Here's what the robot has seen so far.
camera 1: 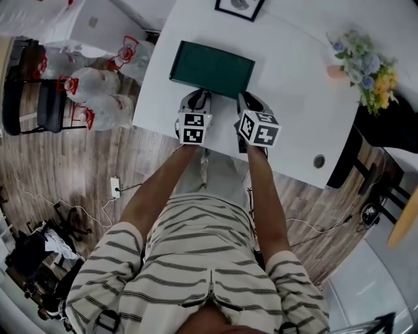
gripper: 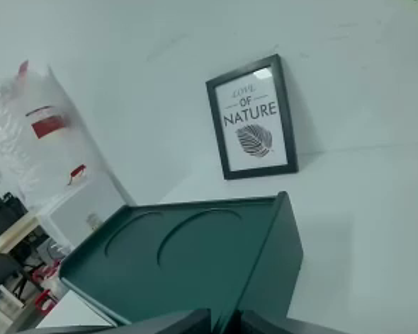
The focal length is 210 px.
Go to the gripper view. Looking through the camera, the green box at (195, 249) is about 15.4 cm away.
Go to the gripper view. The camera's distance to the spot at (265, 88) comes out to 36.2 cm.
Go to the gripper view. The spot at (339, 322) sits 12.2 cm from the camera.
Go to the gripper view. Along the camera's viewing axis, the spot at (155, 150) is 61.8 cm out.
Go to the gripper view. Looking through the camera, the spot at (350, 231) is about 19.6 cm away.
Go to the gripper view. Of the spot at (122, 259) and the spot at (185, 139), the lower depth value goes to the spot at (122, 259).
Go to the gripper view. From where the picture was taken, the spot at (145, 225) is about 22.7 cm away.
